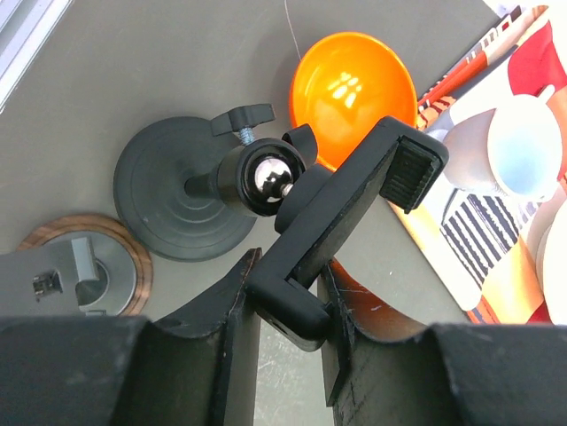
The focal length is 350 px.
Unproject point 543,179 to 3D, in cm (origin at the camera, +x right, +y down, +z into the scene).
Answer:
(22.0, -2.9, 29.5)

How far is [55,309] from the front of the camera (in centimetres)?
18.1

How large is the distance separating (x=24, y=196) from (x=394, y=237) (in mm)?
316

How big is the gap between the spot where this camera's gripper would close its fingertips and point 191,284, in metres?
0.160

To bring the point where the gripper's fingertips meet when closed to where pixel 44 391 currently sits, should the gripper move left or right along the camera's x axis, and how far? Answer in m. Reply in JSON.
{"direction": "left", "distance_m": 0.023}

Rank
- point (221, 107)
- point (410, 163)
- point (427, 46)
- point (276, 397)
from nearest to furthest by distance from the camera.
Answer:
point (410, 163)
point (221, 107)
point (276, 397)
point (427, 46)

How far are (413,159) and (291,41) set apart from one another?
24.6 cm

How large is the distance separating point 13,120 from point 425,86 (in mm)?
365

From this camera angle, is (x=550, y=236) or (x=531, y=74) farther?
(x=531, y=74)

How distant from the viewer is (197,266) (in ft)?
0.931

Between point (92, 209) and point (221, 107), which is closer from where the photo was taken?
point (92, 209)

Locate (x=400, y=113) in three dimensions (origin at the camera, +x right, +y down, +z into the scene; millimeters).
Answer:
(96, -86, 294)

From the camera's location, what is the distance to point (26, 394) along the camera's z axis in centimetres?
3.0

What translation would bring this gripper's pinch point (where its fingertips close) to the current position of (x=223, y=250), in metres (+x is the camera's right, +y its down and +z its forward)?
(-0.054, 0.011, 0.134)

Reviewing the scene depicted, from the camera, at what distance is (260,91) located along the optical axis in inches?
11.83

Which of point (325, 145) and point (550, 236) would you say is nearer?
point (325, 145)

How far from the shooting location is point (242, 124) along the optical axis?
124mm

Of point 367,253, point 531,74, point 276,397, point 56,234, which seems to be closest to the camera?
point 56,234

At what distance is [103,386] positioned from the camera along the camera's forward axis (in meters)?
0.031

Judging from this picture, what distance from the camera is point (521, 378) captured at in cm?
3.0

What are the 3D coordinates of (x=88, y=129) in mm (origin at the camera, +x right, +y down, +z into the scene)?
(-149, -63, 255)

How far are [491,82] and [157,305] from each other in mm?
414

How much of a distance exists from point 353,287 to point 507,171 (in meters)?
0.284

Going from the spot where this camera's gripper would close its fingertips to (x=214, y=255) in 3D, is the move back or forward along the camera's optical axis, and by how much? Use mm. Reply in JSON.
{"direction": "forward", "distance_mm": 131}

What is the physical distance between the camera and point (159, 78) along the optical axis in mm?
272

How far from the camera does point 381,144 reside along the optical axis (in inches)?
4.19
